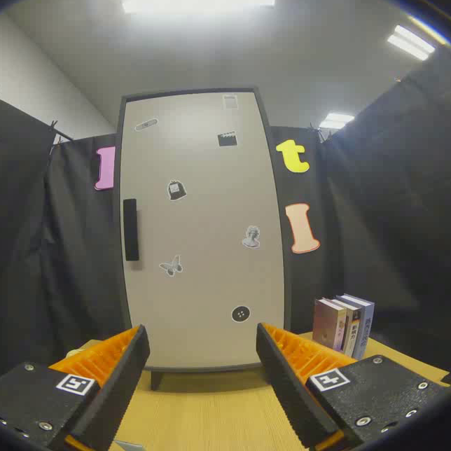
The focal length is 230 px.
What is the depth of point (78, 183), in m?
1.21
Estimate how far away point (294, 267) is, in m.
1.12
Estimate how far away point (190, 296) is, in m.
0.46
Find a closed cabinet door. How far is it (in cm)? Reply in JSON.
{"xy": [201, 237], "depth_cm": 46.6}
